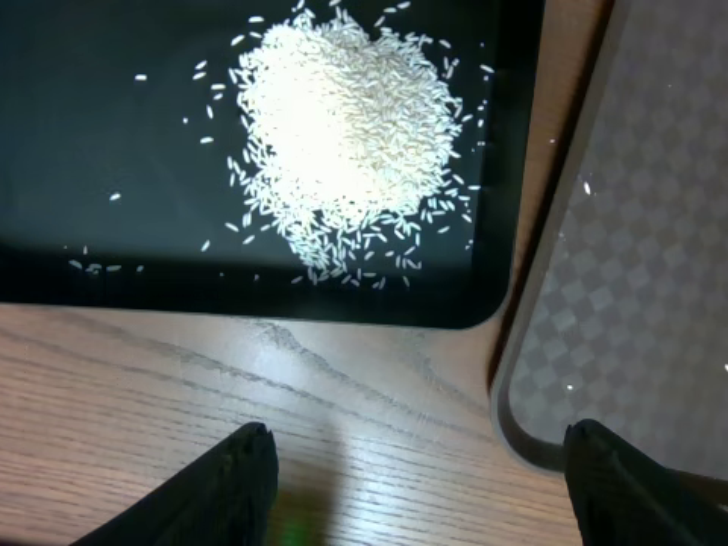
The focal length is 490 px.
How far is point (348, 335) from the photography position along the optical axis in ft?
0.91

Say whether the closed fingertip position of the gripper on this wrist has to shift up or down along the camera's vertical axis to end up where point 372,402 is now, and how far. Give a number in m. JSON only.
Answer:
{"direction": "down", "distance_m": 0.041}

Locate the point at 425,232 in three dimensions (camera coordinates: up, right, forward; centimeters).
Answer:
(2.2, 3.4, 26.4)

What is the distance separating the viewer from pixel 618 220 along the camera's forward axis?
0.26 meters

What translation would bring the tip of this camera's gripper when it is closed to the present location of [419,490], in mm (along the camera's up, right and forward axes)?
(-98, 25, 202)

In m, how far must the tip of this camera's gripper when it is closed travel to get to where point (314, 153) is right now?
0.19

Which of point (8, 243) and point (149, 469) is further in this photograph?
point (149, 469)

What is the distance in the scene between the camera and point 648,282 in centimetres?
27.1

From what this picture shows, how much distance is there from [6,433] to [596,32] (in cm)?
38.2

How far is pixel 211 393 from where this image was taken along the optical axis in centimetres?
28.2

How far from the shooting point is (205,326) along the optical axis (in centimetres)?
27.5

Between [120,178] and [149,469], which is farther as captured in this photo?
[149,469]

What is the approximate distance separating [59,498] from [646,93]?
394 millimetres

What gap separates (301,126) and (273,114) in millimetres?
14

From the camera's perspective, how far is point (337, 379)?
0.28 m

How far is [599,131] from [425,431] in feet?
0.65

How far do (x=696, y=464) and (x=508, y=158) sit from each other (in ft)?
0.77

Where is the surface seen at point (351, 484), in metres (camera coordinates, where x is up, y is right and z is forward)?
(-0.126, -0.007, 0.295)

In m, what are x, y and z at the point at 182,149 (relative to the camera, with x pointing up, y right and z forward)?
(0.062, -0.089, 0.256)

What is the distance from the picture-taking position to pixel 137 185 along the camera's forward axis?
25.9 cm

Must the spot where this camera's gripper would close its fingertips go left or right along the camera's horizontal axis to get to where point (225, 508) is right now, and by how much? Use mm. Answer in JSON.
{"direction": "left", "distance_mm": 30}

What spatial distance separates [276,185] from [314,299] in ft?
0.20

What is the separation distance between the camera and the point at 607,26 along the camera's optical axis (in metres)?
0.25

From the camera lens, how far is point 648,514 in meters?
0.06

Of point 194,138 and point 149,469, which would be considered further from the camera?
point 149,469
